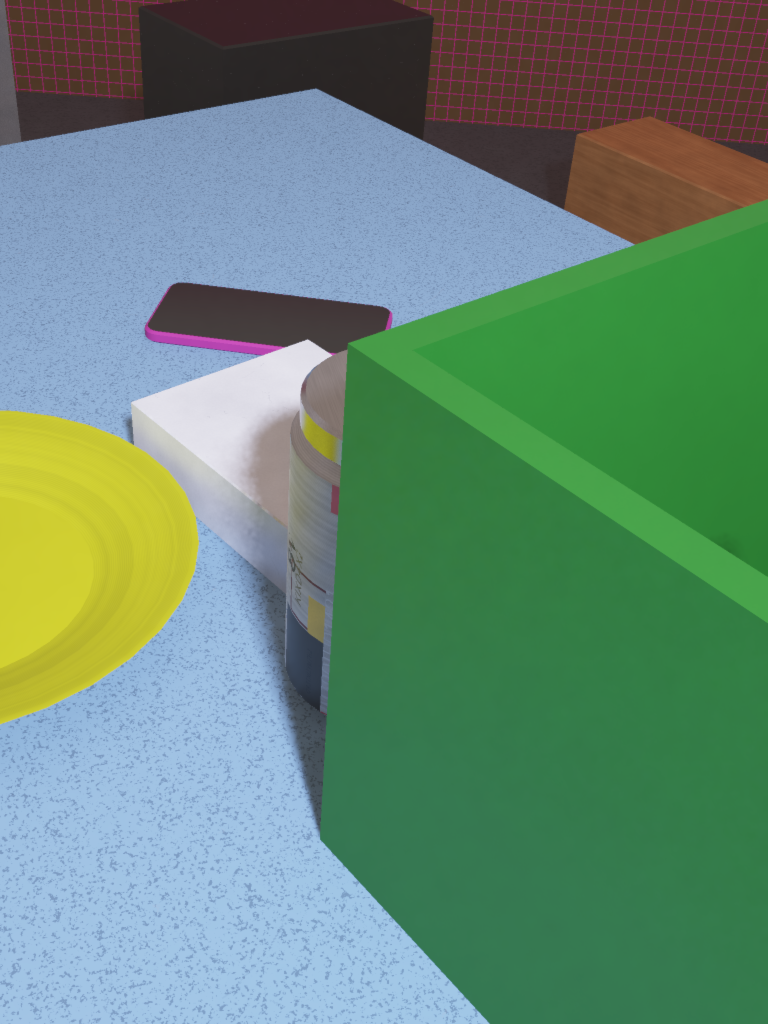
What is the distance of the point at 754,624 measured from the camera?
0.814ft

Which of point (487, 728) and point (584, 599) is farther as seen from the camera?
point (487, 728)

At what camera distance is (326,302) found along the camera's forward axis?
0.801 m

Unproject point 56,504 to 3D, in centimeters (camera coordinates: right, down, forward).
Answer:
(-16.9, -0.4, 60.8)

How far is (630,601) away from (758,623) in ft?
0.115

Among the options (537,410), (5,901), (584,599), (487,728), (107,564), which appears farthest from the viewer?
(107,564)

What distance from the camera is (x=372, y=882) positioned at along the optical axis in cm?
43.7

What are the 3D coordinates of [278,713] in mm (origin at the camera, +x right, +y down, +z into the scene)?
(-46, 87, 511)

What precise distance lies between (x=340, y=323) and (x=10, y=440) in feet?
0.795

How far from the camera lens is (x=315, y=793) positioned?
18.81 inches

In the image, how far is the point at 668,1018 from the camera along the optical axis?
322 mm

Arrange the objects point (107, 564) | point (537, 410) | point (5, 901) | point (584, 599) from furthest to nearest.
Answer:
point (107, 564) → point (5, 901) → point (537, 410) → point (584, 599)

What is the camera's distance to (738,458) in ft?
1.650

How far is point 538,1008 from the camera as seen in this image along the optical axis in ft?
1.229

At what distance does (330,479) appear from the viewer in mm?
433

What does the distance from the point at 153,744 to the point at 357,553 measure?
0.178m

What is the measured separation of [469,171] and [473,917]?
2.560 feet

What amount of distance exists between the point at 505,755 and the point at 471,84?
3.645m

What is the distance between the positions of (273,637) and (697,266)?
0.848ft

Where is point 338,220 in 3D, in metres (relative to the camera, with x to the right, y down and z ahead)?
(-0.036, -0.231, 0.932)

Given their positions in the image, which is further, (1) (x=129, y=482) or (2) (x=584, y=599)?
(1) (x=129, y=482)

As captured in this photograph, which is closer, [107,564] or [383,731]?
[383,731]

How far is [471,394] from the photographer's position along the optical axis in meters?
0.310
